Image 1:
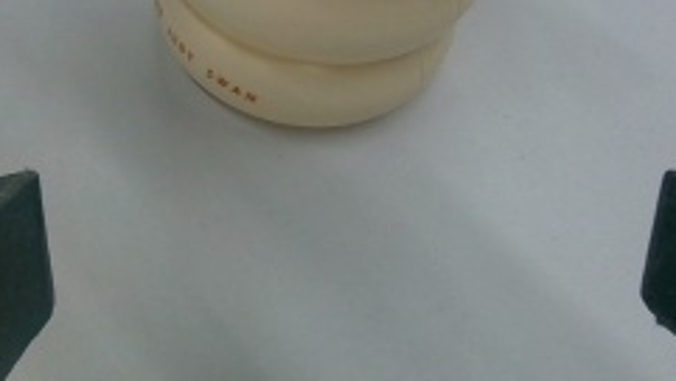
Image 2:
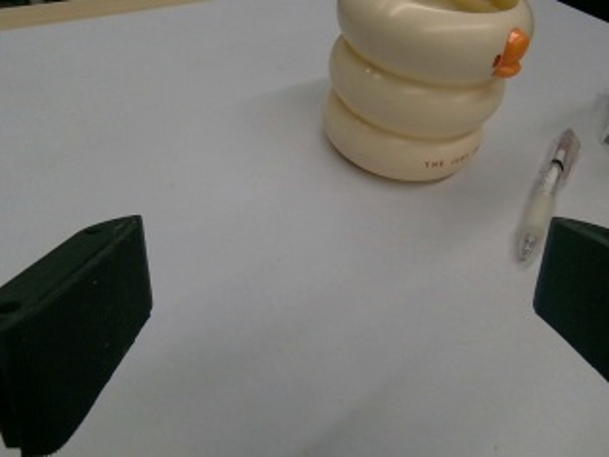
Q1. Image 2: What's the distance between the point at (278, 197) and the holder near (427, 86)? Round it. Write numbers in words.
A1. ten centimetres

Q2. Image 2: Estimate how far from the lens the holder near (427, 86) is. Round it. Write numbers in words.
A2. twenty centimetres

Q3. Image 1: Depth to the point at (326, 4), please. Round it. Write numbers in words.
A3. fifteen centimetres

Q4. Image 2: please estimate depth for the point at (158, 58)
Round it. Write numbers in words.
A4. thirty-three centimetres

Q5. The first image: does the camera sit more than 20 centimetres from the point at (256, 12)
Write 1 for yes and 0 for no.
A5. 0

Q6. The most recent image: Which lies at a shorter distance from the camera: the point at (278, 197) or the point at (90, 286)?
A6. the point at (90, 286)

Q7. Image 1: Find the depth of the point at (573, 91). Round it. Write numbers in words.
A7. twenty-three centimetres

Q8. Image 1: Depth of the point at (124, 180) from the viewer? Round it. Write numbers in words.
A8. eighteen centimetres

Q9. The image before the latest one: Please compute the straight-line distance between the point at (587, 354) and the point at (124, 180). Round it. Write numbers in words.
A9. fifteen centimetres

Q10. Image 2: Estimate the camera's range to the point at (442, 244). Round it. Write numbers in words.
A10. twenty-two centimetres

